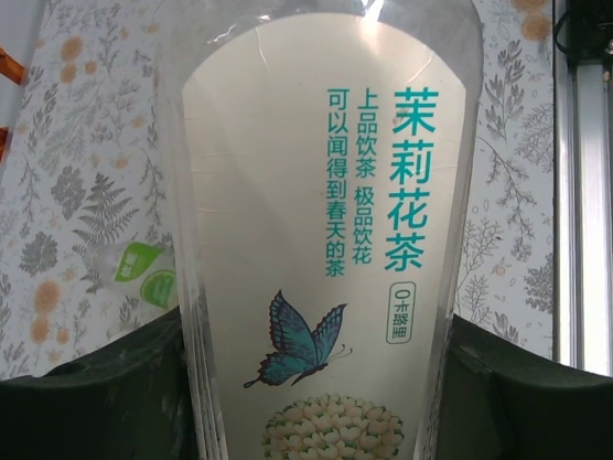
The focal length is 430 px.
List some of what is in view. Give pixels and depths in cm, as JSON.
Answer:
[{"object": "cream label", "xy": [283, 190], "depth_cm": 6.8}, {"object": "bottle", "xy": [316, 2], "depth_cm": 6.1}]

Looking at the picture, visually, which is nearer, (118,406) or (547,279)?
(118,406)

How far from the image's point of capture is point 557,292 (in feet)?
1.246

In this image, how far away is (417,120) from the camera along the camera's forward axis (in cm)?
6.4

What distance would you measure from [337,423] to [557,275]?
1.215 ft

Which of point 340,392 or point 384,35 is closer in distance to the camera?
point 384,35

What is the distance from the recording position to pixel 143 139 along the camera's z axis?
1.826 ft

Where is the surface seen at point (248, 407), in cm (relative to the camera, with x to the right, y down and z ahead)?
(-1.1, 3.5, 8.5)

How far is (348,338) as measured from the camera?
0.076 metres

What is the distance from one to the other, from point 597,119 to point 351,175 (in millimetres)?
440

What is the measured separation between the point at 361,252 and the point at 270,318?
0.020 metres

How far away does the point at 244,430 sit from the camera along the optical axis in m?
0.088

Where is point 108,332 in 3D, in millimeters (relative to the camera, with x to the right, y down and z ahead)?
(-233, 121, 508)

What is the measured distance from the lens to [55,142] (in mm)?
602

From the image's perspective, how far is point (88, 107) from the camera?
59.8 cm

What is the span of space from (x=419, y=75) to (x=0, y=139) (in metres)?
0.773

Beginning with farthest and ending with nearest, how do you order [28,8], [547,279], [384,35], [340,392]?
[28,8] → [547,279] → [340,392] → [384,35]

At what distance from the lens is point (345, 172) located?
0.066 m
